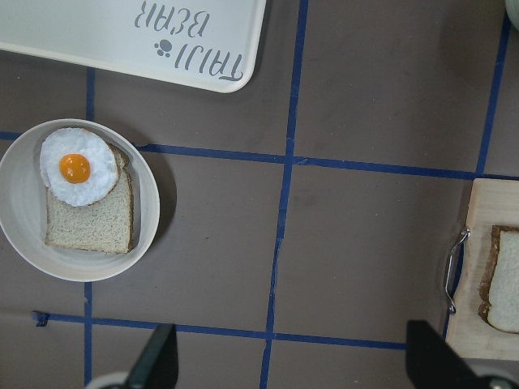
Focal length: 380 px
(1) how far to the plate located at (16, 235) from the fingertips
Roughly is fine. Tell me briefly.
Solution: About 44 centimetres.
